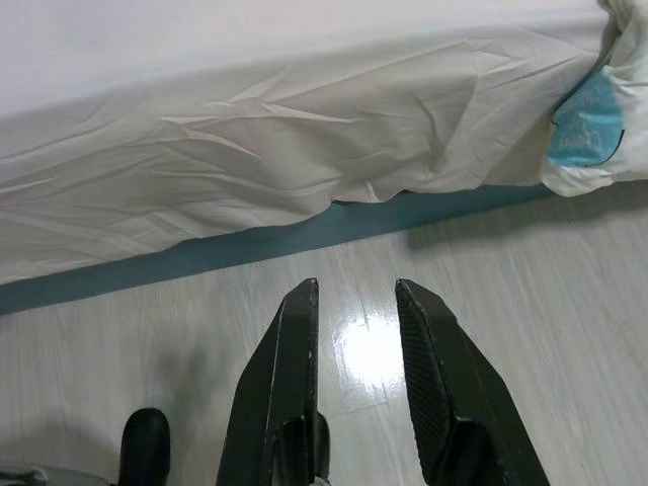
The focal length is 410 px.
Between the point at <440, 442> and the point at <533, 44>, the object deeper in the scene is the point at <533, 44>.
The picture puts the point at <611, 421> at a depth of 25.6 inches.
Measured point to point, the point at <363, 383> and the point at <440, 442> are 24.1 inches apart.
